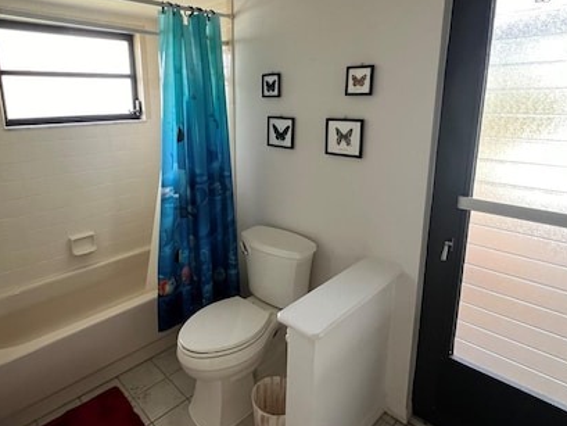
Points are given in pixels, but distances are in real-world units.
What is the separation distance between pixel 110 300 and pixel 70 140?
1136mm

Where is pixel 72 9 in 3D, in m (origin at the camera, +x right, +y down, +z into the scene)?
(-1.33, -1.28, 2.02)

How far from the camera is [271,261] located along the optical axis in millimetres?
1912

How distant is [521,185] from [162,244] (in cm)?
166

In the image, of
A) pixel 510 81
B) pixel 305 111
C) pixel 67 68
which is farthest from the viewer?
pixel 67 68

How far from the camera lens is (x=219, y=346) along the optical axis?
162cm

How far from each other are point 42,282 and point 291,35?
213 centimetres

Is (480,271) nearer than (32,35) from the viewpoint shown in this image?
Yes

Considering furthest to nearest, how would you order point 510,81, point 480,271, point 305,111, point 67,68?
point 67,68 > point 305,111 > point 480,271 > point 510,81

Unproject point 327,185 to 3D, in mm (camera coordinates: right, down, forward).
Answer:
(214, -151, 1828)

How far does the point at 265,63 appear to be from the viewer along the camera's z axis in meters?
1.90

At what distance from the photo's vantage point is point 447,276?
1603 millimetres

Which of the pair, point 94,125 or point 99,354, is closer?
point 99,354

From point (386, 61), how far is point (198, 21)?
3.38 ft

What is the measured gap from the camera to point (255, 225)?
7.34 ft

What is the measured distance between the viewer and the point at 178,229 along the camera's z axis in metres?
2.01

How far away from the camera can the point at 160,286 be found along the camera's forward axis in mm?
2020

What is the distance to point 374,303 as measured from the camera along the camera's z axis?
1598mm

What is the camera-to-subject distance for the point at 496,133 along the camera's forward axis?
1.37 metres

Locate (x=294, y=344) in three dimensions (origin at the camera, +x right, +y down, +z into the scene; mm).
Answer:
(31, 464, 1371)

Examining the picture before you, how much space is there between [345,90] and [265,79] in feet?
1.68

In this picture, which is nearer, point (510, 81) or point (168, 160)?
point (510, 81)

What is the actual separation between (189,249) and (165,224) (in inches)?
8.3
